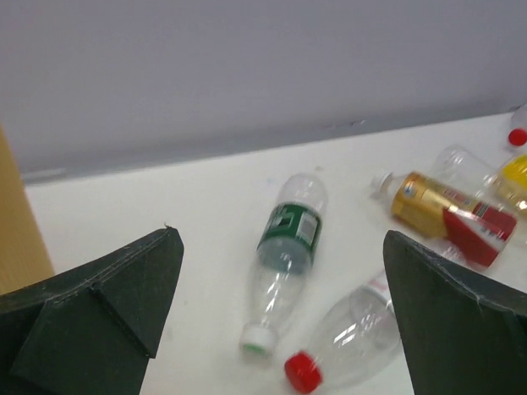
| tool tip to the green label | 25 centimetres |
